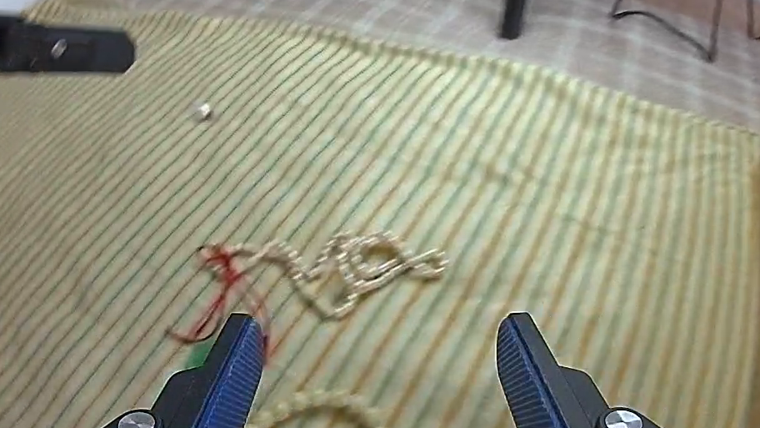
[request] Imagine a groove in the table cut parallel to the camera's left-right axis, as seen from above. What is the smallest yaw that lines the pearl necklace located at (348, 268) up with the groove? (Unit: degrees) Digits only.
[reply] 5
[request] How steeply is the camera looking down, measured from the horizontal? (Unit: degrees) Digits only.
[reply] 51
